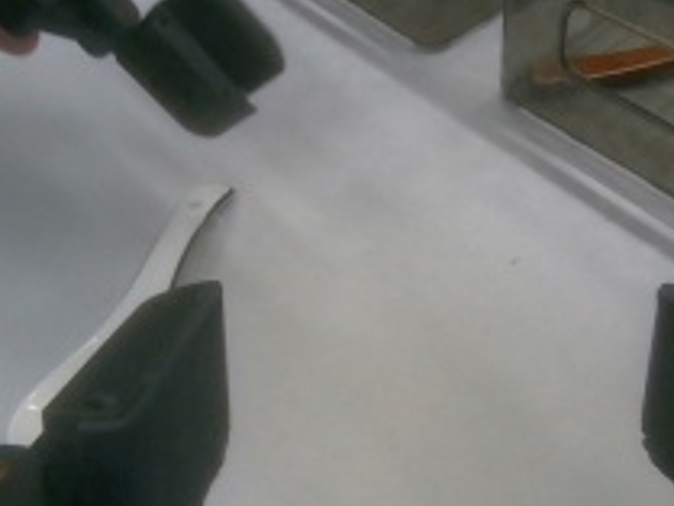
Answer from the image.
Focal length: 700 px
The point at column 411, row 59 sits 33.4 cm from the camera.
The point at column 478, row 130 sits 29.8 cm from the camera.
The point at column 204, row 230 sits 28.5 cm from the camera.
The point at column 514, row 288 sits 24.6 cm from the camera.
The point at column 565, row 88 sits 27.1 cm from the camera.
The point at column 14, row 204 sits 31.2 cm from the camera.
